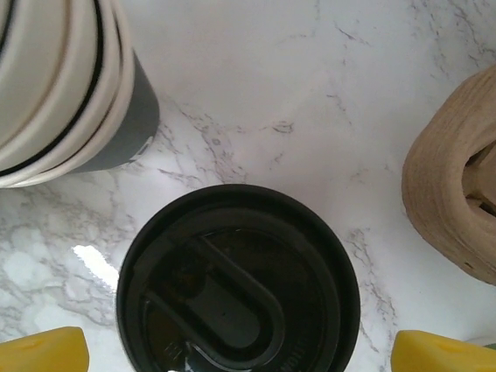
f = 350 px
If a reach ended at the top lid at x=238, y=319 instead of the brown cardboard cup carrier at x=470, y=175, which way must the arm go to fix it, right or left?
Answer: right
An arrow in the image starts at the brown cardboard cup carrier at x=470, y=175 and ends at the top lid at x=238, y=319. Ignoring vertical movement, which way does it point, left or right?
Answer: left
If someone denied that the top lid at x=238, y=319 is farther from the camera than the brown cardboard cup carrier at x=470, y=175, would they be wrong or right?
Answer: right
